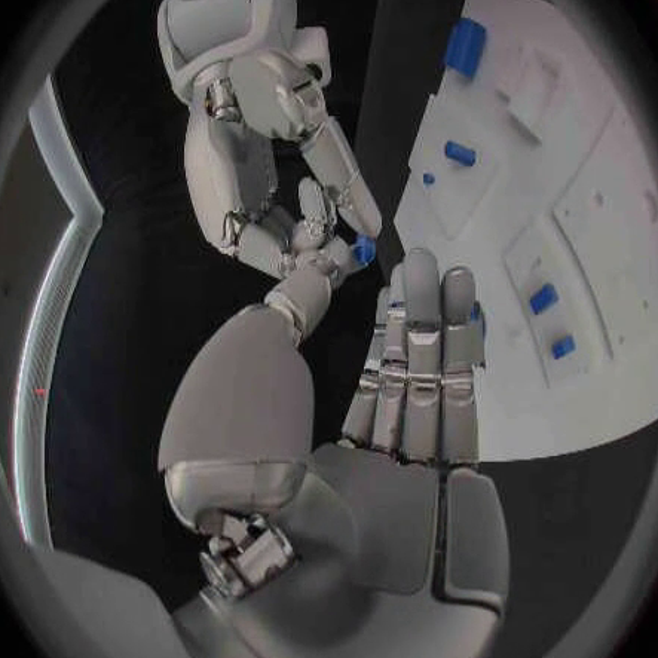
Distance (the surface at 418,213, the surface at 385,207): 6.4 inches.
the surface at 214,309 distance to camera: 25.8 inches.
the surface at 498,386 z-depth: 6.8 inches.
